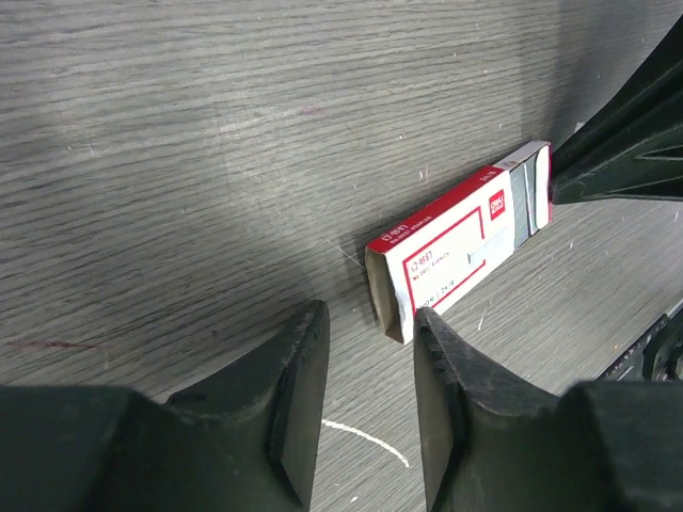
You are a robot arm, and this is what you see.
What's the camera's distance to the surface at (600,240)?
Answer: About 10.4 inches
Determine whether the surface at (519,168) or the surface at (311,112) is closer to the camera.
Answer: The surface at (311,112)
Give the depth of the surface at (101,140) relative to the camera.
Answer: About 4.1 inches
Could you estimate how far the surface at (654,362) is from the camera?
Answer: About 14.6 inches
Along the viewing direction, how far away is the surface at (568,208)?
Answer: About 9.1 inches
